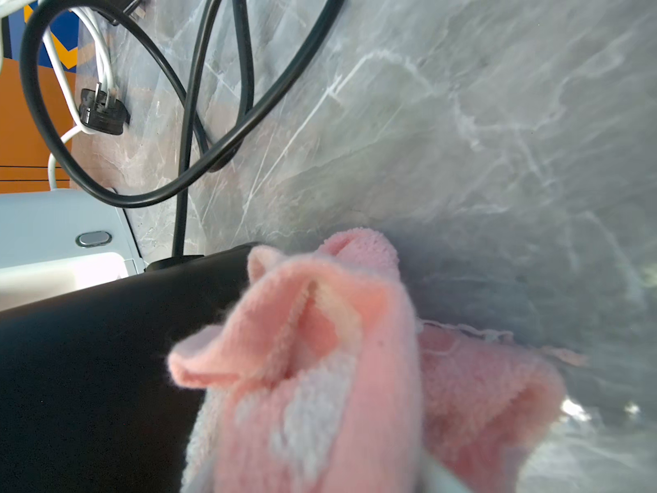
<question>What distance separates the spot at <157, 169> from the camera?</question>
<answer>26.1 centimetres</answer>
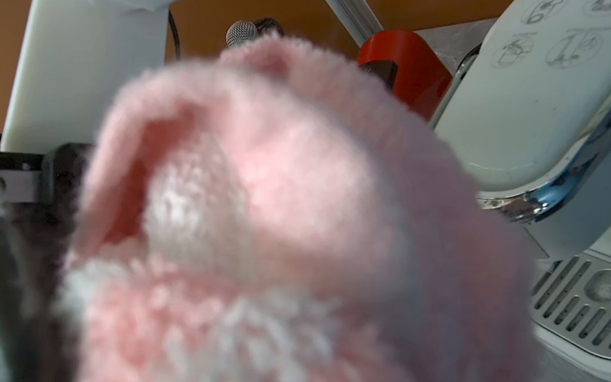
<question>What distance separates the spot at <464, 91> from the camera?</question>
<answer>27.1 centimetres</answer>
